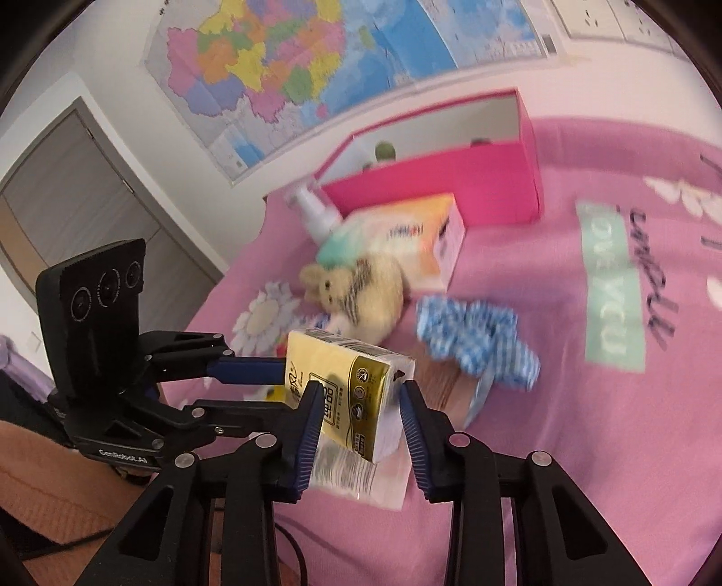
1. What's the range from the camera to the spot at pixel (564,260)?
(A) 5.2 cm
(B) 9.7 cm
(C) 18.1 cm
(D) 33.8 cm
C
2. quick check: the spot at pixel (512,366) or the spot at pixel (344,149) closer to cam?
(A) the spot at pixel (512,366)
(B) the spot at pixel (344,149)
A
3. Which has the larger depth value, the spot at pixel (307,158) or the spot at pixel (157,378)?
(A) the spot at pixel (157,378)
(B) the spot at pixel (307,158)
B
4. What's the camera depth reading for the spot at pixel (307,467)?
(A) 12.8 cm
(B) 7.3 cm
B
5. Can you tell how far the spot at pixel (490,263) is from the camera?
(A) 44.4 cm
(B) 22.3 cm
B
